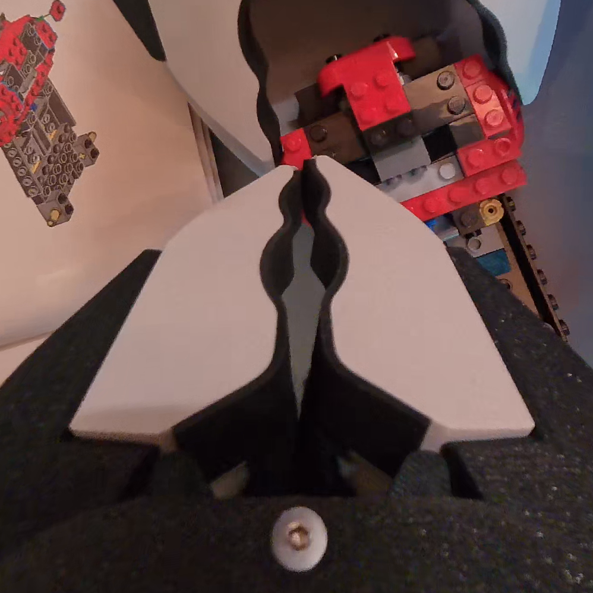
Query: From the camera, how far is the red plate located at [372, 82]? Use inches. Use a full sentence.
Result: From the viewpoint of this photo, the red plate located at [372, 82] is 5.2 in away.
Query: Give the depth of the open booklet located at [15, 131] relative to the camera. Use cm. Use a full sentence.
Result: In camera coordinates, the open booklet located at [15, 131] has a depth of 17.6 cm.
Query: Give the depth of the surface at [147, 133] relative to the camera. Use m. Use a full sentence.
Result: The camera sees the surface at [147, 133] at a depth of 0.161 m.
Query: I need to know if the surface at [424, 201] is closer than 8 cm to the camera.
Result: No.
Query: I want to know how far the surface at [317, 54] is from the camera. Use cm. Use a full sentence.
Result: The surface at [317, 54] appears at a camera distance of 15.7 cm.
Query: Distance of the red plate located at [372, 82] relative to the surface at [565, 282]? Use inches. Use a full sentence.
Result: In the real scene, the surface at [565, 282] and the red plate located at [372, 82] are separated by 3.5 in, point to point.
